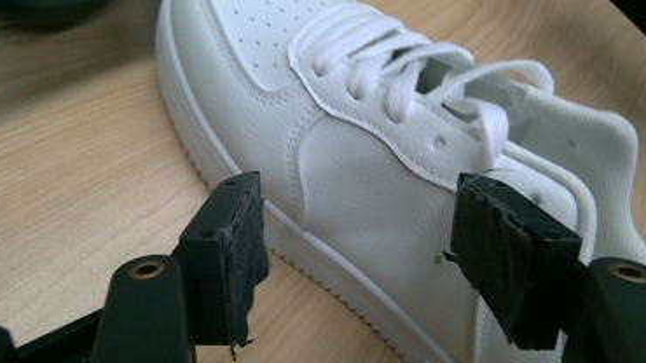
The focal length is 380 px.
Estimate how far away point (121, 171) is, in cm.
16.2
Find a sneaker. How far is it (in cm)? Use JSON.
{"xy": [316, 96], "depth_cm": 13.3}
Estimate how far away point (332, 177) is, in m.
0.14
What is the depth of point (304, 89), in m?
0.14
